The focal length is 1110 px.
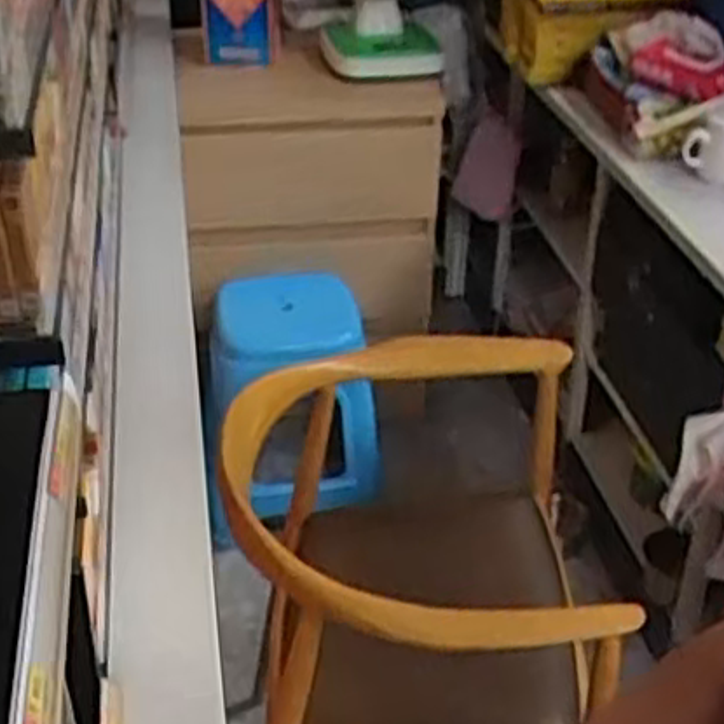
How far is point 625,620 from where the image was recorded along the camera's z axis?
110.2 cm

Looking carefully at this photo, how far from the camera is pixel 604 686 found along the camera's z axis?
1.156m

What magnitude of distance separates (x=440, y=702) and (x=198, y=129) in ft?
3.111

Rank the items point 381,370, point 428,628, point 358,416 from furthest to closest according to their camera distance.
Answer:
point 358,416
point 381,370
point 428,628

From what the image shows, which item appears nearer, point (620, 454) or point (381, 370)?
point (381, 370)

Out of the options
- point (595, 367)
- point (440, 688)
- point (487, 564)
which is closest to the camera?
point (440, 688)

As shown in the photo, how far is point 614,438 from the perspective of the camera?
2035 millimetres

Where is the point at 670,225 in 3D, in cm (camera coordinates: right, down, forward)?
(42.9, -18.9, 154.6)

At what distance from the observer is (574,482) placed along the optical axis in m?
2.035

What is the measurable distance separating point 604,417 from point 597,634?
0.959m

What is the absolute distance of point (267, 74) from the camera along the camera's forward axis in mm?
1791

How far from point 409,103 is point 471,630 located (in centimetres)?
99.7

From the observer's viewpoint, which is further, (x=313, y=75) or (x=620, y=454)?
(x=620, y=454)

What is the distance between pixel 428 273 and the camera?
2012mm

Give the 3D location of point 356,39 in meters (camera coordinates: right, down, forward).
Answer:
(-0.009, -0.528, 1.812)

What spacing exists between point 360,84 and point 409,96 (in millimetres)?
85

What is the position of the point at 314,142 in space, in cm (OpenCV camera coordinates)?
(-7.6, -35.5, 178.8)

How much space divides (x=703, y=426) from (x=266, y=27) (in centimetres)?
92.0

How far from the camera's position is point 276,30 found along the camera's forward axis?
69.86 inches

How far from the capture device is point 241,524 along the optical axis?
127.9cm

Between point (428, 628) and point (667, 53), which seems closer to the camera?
point (428, 628)

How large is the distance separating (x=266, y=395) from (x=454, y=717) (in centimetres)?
44.8

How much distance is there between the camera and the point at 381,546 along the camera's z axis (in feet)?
5.753
